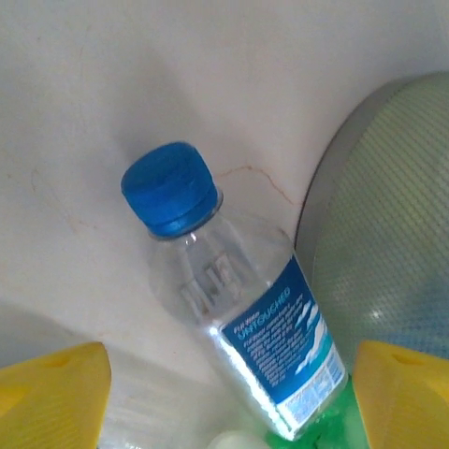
<question>If the gripper wants to line up with the blue cap seen at 169,189, which way should it move laterally?
Options: right | left</question>
<answer>left</answer>
<question>Should the bottle seen at 225,271 go down or up in the frame in order to reach the blue cap seen at 169,189?
Options: up | down</question>
<answer>up</answer>
